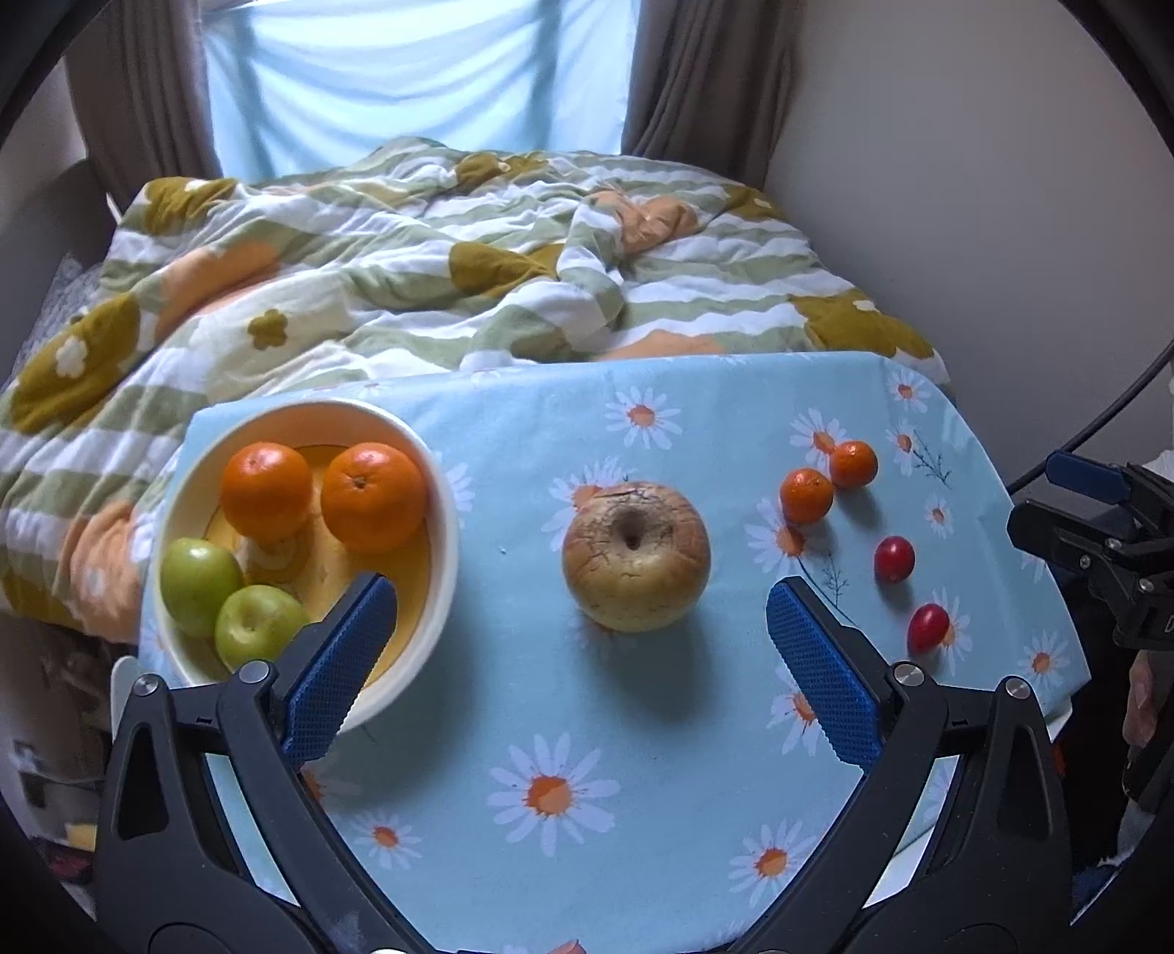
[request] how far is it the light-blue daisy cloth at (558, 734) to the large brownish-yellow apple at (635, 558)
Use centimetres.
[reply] Somewhere around 10.1 cm.
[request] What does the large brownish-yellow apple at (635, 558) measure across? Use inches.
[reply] roughly 2.7 in
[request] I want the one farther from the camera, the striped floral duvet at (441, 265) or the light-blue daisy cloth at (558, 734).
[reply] Looks like the striped floral duvet.
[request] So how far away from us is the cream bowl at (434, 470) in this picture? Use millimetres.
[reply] 230 mm.
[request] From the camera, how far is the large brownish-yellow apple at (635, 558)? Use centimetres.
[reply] Around 19.2 cm.
